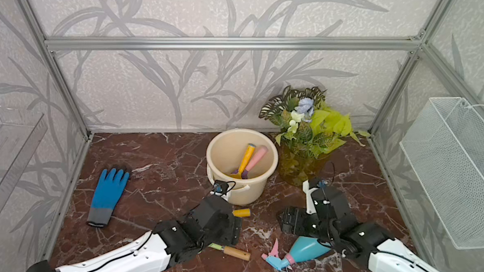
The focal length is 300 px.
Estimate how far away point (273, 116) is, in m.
0.993
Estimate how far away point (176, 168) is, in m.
1.118
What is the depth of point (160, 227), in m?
0.577
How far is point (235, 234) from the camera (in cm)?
72.3
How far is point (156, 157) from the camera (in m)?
1.150
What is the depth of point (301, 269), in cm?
87.8
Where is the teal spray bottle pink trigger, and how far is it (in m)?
(305, 247), 0.856 m
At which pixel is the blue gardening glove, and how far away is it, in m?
(109, 188), 1.045 m
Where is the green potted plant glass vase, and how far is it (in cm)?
(309, 130), 93.8 cm
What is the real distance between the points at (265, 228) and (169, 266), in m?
0.466
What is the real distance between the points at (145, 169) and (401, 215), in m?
0.894
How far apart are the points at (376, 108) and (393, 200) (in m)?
0.371
